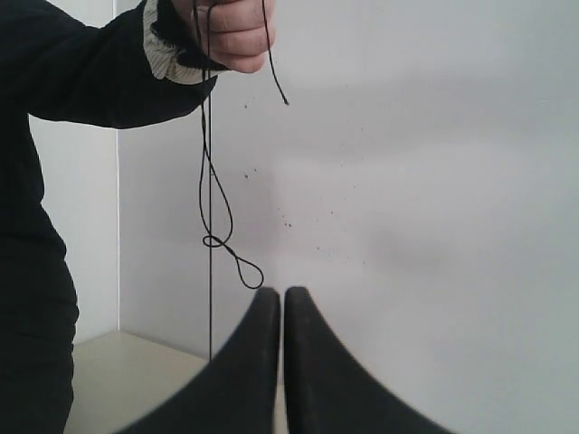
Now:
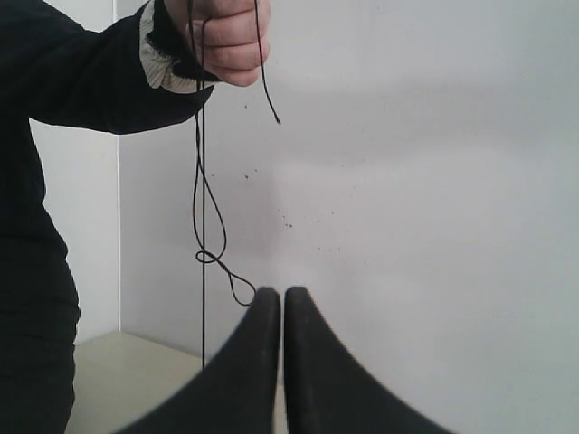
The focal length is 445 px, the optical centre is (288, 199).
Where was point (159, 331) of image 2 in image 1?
[159, 331]
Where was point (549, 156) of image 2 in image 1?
[551, 155]
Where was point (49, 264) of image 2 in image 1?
[48, 263]
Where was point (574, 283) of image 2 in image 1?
[577, 282]
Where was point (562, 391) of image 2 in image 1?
[564, 390]
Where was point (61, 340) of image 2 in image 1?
[60, 339]
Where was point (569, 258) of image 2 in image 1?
[571, 256]
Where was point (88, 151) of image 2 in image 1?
[87, 150]
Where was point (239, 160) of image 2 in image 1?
[239, 159]
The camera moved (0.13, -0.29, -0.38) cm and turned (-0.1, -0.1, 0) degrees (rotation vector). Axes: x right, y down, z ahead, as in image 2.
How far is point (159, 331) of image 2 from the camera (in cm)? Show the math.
Same point in image 1: (159, 331)
Lens distortion: small
Corrected for the turn = (159, 331) rotated by (0.1, 0.1, 0) degrees = (160, 330)
Parallax in x = 160 − 159 = 1 px, too small to triangulate
Depth ≈ 104.5 cm
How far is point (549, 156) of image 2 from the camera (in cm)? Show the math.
Same point in image 1: (551, 155)
Lens distortion: small
Corrected for the turn = (551, 155) rotated by (0.1, 0.1, 0) degrees = (552, 154)
Parallax in x = 552 − 549 = 3 px, too small to triangulate
Depth ≈ 62.2 cm
